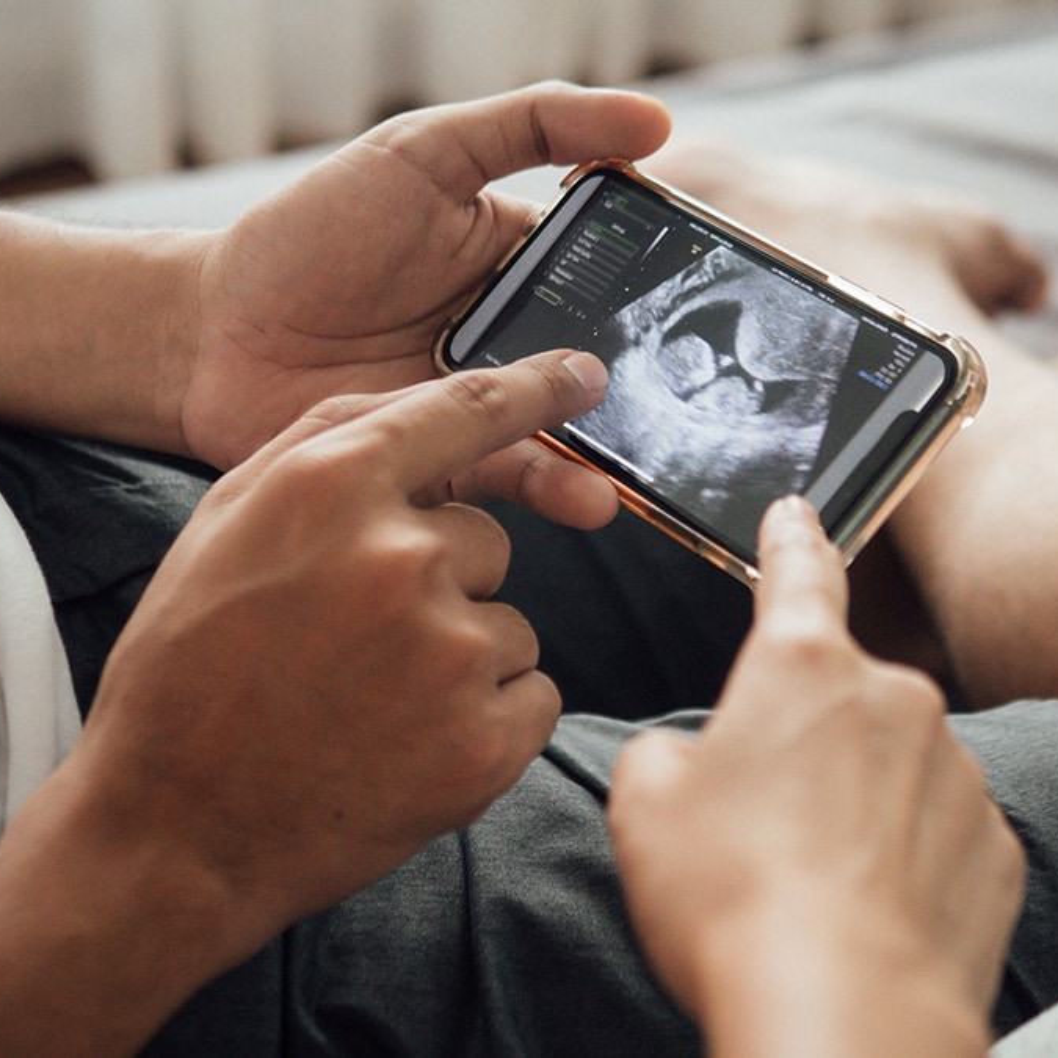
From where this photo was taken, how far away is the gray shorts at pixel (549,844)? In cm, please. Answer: about 48.1 centimeters
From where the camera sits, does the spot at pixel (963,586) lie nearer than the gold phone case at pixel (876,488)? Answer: no
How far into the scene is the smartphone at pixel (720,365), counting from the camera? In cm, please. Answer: about 53.1 centimeters
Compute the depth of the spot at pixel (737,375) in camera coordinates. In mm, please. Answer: about 528 millimeters
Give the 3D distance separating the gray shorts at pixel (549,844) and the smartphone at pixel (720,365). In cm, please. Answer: about 15.5 centimeters
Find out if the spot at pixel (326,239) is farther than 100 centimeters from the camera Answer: no
